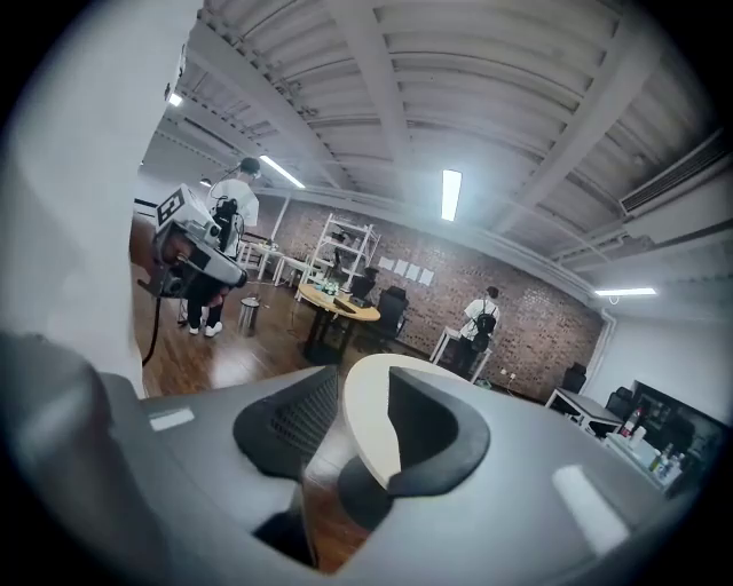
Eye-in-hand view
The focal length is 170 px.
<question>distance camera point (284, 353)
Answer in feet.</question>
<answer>4.8 feet</answer>
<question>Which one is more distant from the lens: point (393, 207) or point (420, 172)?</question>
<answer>point (393, 207)</answer>
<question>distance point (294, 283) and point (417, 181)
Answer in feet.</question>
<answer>9.2 feet</answer>
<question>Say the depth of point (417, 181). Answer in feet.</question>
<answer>6.8 feet</answer>
